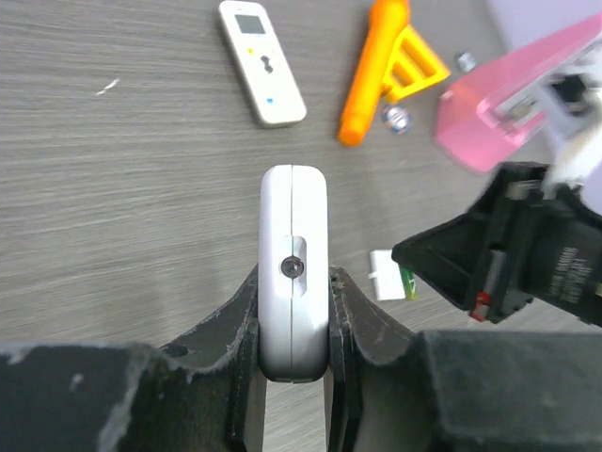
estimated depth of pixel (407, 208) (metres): 0.45
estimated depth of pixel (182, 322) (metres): 0.30
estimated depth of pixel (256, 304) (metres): 0.11
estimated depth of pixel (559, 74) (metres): 0.22
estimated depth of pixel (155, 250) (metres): 0.30
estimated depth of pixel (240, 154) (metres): 0.37
